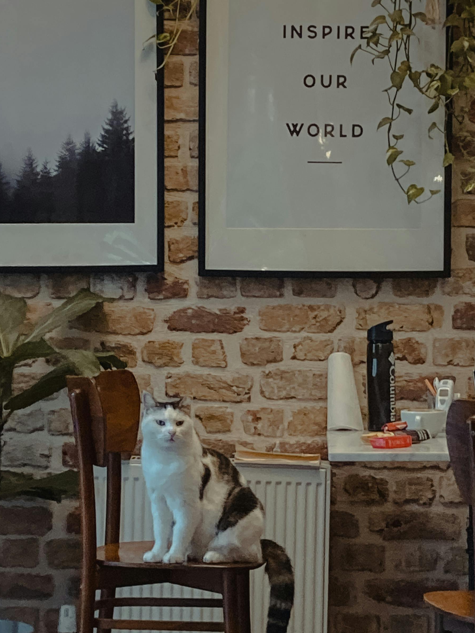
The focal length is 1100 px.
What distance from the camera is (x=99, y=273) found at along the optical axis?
3491 mm

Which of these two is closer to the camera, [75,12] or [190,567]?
[190,567]

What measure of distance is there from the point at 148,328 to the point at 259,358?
364 millimetres

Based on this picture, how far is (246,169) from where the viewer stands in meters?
3.45

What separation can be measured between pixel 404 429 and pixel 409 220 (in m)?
0.76

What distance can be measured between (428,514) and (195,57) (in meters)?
1.62

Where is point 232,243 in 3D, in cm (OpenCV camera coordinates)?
(-2, -23, 345)

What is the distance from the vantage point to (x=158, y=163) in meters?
3.46

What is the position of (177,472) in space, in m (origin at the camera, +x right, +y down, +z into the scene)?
(-0.15, 0.39, 2.71)

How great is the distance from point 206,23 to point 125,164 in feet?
1.68

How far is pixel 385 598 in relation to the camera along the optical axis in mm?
3453

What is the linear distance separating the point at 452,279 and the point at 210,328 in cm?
78

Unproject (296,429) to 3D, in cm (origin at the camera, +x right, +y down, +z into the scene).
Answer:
(19, 36, 347)

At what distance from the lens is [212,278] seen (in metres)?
3.49

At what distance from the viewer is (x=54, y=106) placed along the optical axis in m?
3.47

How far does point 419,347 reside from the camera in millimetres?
3461

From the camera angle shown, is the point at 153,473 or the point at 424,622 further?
the point at 424,622

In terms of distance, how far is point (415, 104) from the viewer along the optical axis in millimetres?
3422

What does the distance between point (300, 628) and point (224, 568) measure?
0.69m

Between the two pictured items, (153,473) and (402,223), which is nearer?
(153,473)

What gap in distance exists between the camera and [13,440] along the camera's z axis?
138 inches
